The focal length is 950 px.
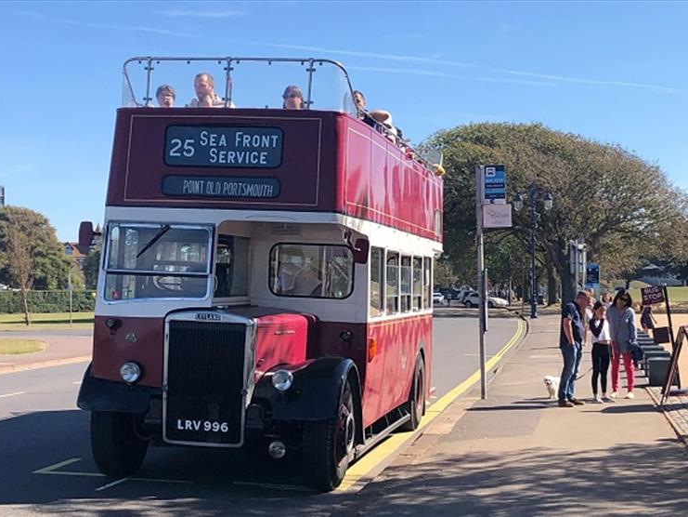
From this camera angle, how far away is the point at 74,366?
25.3 m

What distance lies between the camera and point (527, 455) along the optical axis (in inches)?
396

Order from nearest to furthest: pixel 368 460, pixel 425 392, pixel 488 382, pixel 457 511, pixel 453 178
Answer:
pixel 457 511, pixel 368 460, pixel 425 392, pixel 488 382, pixel 453 178

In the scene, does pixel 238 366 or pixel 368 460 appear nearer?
pixel 238 366

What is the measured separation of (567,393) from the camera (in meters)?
14.0

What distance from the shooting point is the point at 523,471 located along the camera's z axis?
30.1 feet

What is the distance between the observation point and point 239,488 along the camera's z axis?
8.74 meters

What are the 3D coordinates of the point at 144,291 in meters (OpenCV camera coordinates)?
(-1.79, 0.29, 8.49)

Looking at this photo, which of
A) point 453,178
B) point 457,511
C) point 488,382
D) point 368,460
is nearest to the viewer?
point 457,511

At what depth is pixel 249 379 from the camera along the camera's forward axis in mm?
8049

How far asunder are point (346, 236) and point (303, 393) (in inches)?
70.4

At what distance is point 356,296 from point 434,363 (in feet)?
48.0

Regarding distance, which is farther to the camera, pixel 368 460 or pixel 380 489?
pixel 368 460

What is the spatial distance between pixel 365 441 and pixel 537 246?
5744cm

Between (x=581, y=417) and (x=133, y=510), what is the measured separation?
22.9ft

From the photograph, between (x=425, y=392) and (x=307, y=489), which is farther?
(x=425, y=392)

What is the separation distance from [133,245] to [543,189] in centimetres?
5005

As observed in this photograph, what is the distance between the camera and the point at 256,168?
28.4 feet

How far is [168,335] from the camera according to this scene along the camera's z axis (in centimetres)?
809

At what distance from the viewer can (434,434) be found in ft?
39.0

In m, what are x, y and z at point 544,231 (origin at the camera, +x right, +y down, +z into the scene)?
(12.74, -1.68, 60.44)

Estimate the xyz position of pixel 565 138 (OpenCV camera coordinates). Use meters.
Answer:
(15.17, -8.22, 65.05)

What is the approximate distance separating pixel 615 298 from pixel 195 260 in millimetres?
9135
